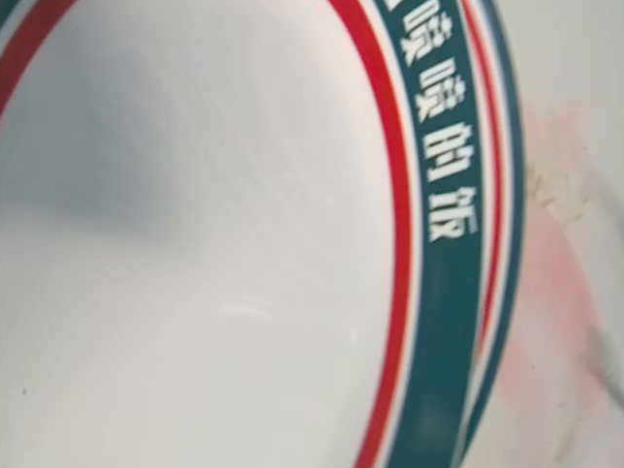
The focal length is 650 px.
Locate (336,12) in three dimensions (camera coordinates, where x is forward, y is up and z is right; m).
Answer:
(0.170, 0.051, 0.005)

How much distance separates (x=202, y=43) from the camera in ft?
0.478

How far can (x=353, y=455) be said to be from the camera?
7.82 inches

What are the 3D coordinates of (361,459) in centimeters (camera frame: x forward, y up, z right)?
(20.0, -5.8, 1.0)

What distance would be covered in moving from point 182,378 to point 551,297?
24.2 cm

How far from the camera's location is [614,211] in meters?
0.391

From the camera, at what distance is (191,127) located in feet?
0.489

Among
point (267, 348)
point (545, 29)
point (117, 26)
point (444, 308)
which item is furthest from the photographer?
point (545, 29)

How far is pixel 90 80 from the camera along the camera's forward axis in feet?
0.408

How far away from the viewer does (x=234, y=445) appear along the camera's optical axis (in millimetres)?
174

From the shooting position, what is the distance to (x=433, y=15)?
187mm

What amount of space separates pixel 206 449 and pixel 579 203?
255 mm

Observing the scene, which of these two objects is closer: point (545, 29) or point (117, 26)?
point (117, 26)

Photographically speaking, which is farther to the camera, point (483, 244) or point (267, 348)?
point (483, 244)

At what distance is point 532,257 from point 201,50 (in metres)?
0.234

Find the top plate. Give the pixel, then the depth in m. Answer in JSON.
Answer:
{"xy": [174, 255], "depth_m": 0.153}

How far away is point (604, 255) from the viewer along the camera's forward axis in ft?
1.280

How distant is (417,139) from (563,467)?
0.826ft
